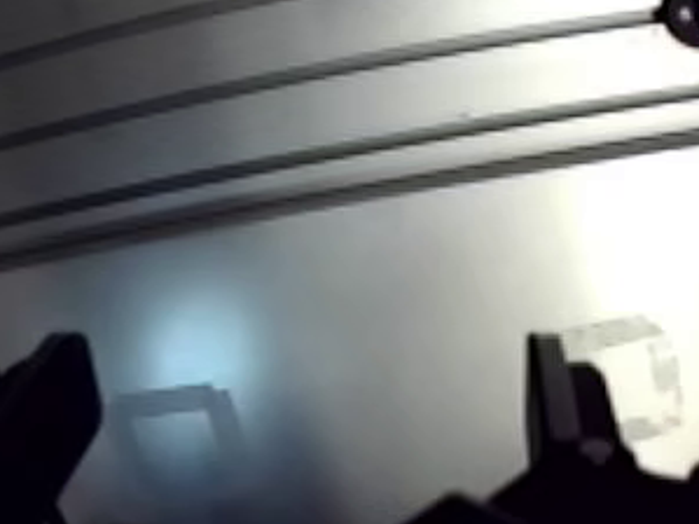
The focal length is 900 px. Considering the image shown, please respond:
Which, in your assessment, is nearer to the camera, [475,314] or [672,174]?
[672,174]

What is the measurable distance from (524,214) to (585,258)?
4.9 centimetres

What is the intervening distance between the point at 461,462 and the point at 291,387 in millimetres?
129

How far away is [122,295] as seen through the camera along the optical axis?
570 millimetres

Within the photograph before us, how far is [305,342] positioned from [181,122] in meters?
0.16

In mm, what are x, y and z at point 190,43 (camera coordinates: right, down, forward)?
(-96, -128, 515)

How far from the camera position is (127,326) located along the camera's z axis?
1.894 feet

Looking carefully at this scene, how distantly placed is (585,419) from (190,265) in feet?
1.45

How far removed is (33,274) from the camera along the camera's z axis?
0.57 meters

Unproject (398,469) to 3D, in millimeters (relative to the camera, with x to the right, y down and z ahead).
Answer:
(32, 143, 609)

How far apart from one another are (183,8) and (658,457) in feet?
1.42

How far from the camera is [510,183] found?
20.65 inches

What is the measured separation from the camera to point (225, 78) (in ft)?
1.71

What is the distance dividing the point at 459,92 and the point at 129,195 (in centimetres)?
21.6

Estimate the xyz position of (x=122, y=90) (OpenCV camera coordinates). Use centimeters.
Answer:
(-14.0, -10.3, 52.8)

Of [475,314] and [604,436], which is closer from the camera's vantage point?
[604,436]

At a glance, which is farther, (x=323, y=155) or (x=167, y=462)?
(x=167, y=462)

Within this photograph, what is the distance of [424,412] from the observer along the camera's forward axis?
1.928ft

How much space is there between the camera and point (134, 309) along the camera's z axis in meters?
0.57

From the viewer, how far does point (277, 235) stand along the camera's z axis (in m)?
0.55

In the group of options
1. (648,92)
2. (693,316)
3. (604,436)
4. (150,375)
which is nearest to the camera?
(604,436)

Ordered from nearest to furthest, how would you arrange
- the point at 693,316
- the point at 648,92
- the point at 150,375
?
1. the point at 648,92
2. the point at 693,316
3. the point at 150,375

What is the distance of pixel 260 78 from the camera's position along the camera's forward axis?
525mm
